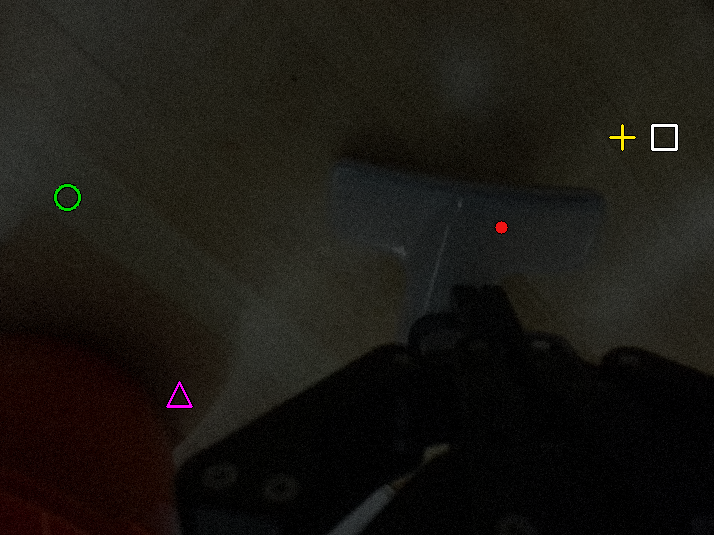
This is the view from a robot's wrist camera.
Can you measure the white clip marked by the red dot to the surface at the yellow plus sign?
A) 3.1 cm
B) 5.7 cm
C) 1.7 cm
B
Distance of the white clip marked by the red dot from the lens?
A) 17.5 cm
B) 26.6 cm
A
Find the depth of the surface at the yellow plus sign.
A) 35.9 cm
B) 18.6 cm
B
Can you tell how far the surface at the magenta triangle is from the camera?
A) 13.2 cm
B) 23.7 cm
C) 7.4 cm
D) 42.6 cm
B
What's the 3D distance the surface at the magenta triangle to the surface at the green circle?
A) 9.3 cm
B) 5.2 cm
A
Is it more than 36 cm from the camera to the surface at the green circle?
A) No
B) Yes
A
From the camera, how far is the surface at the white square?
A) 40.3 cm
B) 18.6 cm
B
